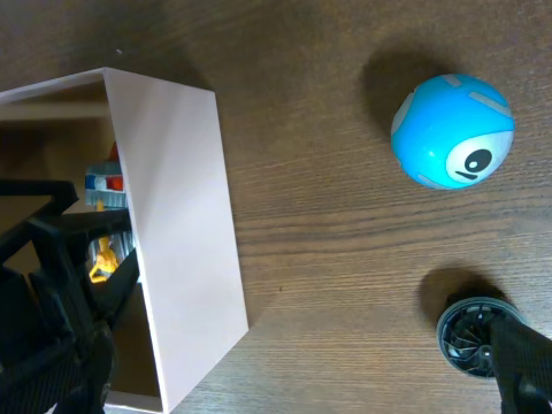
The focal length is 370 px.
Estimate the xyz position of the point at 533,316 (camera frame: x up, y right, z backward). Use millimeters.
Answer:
(-68, 159, -222)

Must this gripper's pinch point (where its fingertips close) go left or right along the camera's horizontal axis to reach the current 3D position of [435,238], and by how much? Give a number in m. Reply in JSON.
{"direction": "right", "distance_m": 0.099}

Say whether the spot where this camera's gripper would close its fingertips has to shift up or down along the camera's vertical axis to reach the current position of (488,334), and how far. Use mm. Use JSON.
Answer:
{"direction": "down", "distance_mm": 40}

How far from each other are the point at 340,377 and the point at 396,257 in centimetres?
10.4

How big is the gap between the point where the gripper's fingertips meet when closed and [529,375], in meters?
0.053

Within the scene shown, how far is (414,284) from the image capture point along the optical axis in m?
0.247

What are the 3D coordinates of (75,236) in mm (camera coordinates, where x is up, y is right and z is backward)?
(-12, -84, -160)

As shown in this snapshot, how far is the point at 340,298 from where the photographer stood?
0.268 m

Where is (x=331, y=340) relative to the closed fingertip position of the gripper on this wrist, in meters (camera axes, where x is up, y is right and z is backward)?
(-0.065, 0.037, -0.181)

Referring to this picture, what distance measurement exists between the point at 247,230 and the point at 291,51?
0.132m

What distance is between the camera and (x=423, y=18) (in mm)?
219

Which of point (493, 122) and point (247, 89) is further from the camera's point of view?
point (247, 89)

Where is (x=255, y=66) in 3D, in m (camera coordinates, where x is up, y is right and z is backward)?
(0.099, -0.014, -0.263)

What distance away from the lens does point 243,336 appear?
0.304 metres

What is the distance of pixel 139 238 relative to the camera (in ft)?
0.650

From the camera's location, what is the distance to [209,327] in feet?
0.825

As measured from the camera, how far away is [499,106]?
170 millimetres

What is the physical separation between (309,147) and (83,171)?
20.9cm

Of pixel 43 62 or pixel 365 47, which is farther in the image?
pixel 43 62

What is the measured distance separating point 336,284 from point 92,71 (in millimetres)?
198

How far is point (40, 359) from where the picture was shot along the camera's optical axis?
2.92 inches

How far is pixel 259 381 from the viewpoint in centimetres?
30.6

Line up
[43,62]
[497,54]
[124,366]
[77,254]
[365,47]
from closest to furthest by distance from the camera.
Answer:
[77,254] → [497,54] → [365,47] → [124,366] → [43,62]

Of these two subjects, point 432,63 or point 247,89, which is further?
point 247,89

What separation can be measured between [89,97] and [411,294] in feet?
0.790

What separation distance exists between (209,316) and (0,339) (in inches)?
4.66

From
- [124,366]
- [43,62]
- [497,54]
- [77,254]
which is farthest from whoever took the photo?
[43,62]
